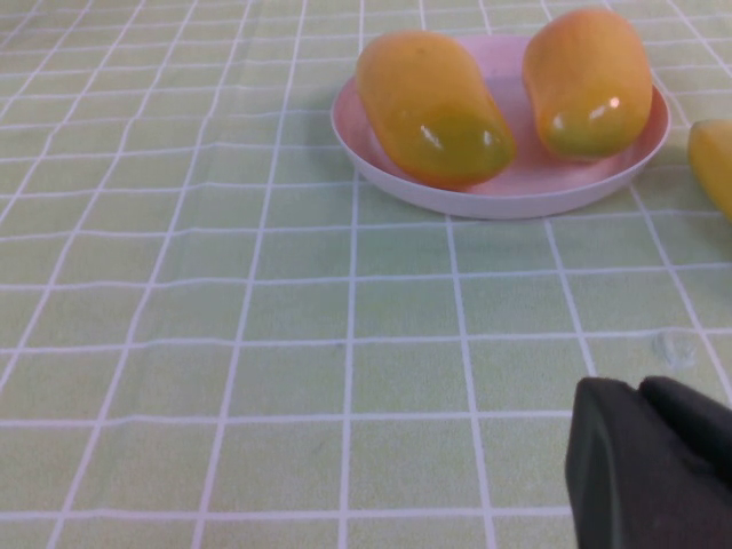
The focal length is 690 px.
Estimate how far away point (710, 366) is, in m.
0.271
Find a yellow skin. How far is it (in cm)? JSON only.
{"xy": [710, 136], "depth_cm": 34.6}
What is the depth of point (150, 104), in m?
0.474
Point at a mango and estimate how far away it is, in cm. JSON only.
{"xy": [432, 113], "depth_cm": 33.7}
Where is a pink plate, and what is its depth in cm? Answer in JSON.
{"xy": [540, 185], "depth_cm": 36.7}
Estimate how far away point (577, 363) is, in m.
0.277
